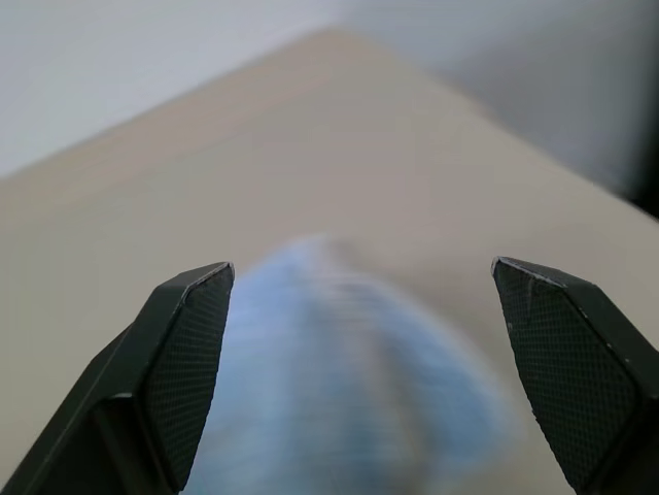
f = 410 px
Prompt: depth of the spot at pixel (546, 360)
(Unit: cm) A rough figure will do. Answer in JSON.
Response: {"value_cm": 8}

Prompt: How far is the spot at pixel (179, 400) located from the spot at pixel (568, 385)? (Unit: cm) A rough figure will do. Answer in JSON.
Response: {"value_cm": 7}

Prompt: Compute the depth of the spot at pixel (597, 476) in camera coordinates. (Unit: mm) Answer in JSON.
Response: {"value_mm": 66}

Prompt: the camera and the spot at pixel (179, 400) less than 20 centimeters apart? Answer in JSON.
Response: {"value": true}

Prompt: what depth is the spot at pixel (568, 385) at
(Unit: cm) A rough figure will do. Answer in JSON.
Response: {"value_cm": 7}

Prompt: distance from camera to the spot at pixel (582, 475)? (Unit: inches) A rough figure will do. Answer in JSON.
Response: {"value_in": 3}

